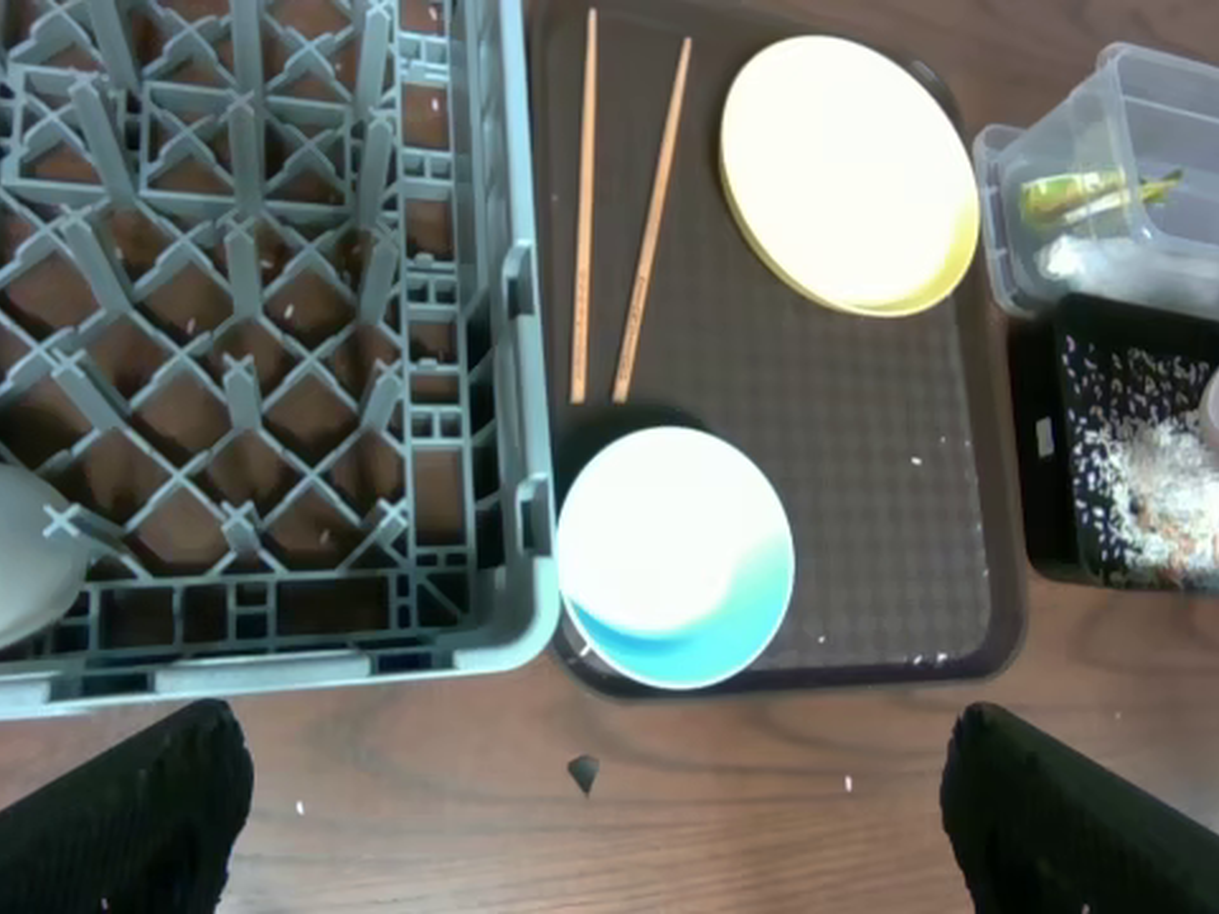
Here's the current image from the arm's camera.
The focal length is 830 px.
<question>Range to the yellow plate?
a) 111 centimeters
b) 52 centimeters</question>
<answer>b</answer>
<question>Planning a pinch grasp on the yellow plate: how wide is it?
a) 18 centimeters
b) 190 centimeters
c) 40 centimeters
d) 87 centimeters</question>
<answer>a</answer>
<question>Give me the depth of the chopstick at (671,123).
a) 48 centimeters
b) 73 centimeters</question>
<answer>a</answer>
